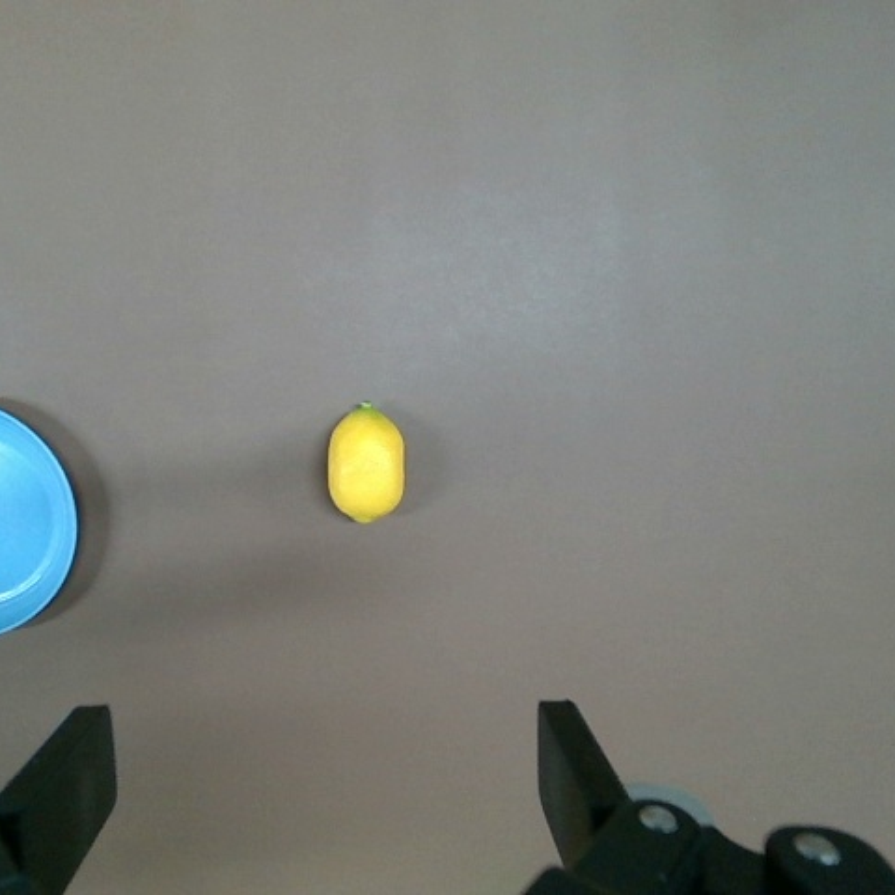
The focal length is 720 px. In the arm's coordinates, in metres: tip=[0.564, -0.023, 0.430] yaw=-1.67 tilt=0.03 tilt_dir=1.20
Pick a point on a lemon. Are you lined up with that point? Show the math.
Lemon: at (364, 442)
Where the gripper would land: (368, 475)
Offset right in the image ≈ -0.002 m
Offset up in the image ≈ 0.024 m
Image right, in the arm's axes = (cos(yaw), sin(yaw)) = (cos(-1.67), sin(-1.67)) = (-0.099, -0.995)
Image up, in the arm's axes = (-sin(yaw), cos(yaw)) = (0.995, -0.099)
Move = offset right · image right + offset up · image up = -0.002 · (-0.099, -0.995) + 0.024 · (0.995, -0.099) = (0.024, 0.000) m
New position = tip + move = (0.564, -0.023) + (0.024, 0.000) = (0.588, -0.023) m
Distance to move = √(0.024² + 0.000²) = 0.024 m
Lined up (within 0.02 m)? 0.024 ≥ 0.02, so no
